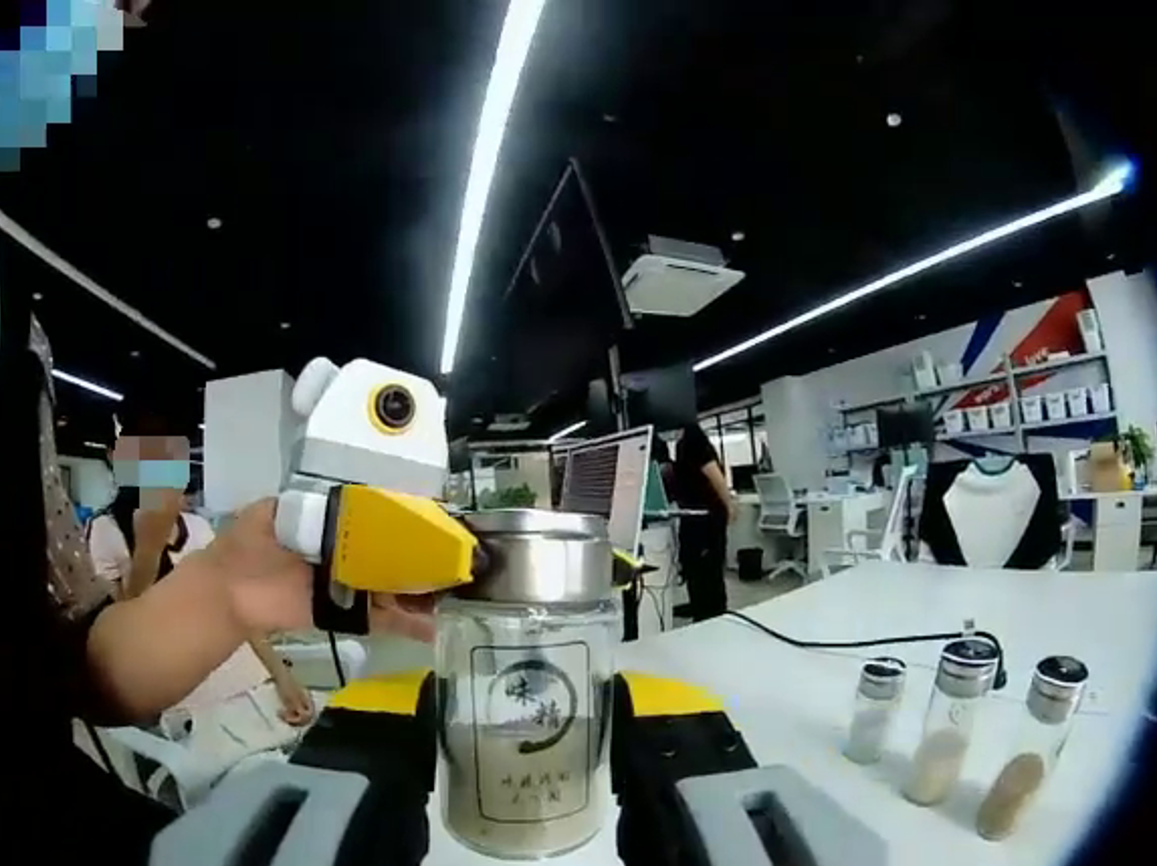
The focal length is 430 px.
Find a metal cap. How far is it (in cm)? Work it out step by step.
Pixel: (544, 556)
Edge pixels: (533, 601), (537, 509)
Size in pixels = √((537 − 533)² + (601 − 509)²) = 92 px
True size ≈ 2.0 cm
Distance from the camera = focal length × true size / size in pixels = 430 × 2.0 / 92 = 9.3 cm
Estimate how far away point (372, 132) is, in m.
1.602
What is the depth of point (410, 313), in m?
3.874
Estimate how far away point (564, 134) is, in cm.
178.8
